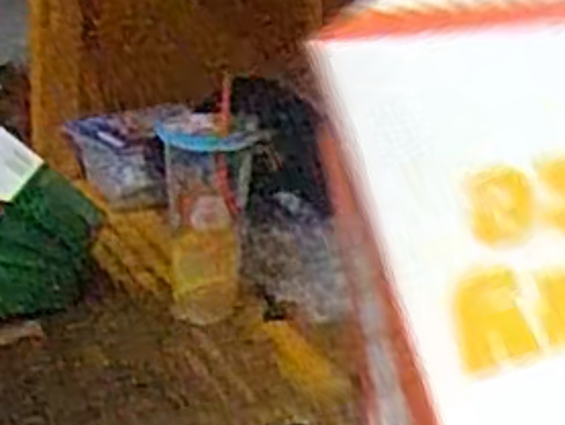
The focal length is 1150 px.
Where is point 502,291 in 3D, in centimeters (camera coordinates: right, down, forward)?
(3.5, 1.2, 17.9)

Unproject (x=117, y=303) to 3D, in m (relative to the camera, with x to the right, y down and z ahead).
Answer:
(-0.152, 0.084, 1.056)

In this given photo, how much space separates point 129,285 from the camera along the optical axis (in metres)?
1.069

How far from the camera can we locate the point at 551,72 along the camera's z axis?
20.9 cm

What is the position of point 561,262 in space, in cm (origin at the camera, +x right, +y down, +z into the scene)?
(4.5, 0.8, 18.5)

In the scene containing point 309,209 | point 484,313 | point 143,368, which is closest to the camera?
point 484,313

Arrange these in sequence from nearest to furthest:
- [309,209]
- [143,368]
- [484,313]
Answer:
[484,313], [143,368], [309,209]

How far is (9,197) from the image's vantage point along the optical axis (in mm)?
988

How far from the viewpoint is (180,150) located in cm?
98.0

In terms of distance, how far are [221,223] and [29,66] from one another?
867mm

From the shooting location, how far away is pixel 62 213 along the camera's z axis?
40.17 inches

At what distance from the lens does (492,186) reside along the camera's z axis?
185mm

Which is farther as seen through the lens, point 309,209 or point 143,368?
point 309,209

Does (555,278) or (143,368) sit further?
(143,368)

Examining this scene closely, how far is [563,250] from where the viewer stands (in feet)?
0.611

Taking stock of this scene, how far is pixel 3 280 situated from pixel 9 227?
49mm

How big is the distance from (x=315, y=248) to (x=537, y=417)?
3.091ft

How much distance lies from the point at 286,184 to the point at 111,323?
0.226 meters

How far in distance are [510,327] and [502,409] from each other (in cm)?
1.3

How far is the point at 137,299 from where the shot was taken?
106.6 centimetres

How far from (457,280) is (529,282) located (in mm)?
13

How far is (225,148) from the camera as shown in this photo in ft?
3.199
